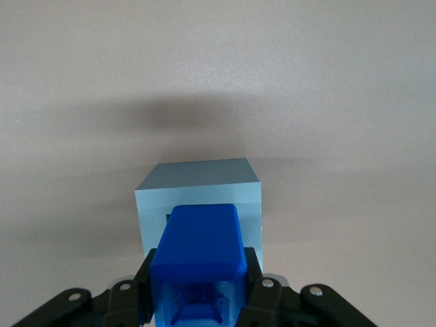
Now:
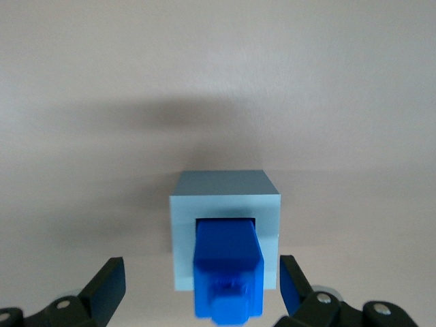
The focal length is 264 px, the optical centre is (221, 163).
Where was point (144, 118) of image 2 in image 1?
[112, 106]
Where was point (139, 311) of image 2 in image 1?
hidden
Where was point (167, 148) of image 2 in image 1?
[139, 139]
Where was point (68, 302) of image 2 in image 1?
on the gripper
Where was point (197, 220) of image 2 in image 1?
[167, 216]
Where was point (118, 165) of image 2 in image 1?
[87, 159]
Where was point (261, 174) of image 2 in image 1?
[243, 162]
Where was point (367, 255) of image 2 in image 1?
[365, 248]
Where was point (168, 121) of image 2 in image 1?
[138, 108]
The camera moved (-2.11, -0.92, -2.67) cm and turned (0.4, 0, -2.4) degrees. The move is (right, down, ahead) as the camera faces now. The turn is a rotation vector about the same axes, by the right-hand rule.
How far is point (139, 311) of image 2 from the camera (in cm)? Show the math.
Same point in image 1: hidden, so can't triangulate
Depth ≈ 32.6 cm
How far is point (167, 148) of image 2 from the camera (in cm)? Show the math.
Same point in image 1: (139, 139)
Lens distortion: small
Corrected for the turn = (139, 139) rotated by (-0.4, 0, 2.4) degrees = (140, 137)
Shift in x = 140 - 167 = -27 px
Pixels from centre = 140 - 221 = -81 px
Depth = (focal length * move right - pixels from centre * move ahead) / shift = (264 * (-2.11) - (-81) * (-2.67)) / (-27) = (-557.04 - 216.27) / (-27) = -773.31 / (-27) = 28.6 cm
